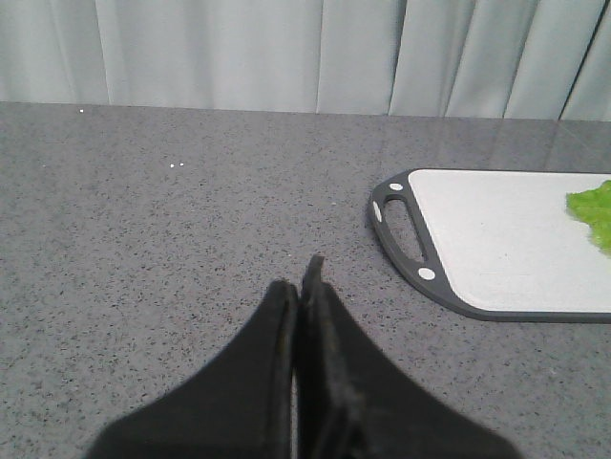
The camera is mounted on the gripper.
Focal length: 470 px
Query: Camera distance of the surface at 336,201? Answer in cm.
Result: 52.8 cm
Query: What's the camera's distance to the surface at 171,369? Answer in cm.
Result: 33.6 cm
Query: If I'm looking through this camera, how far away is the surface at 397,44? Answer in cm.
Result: 68.3 cm
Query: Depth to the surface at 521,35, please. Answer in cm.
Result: 70.0 cm
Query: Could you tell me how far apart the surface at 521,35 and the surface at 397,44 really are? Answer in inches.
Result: 7.4 in
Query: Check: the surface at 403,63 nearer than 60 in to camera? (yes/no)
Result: yes
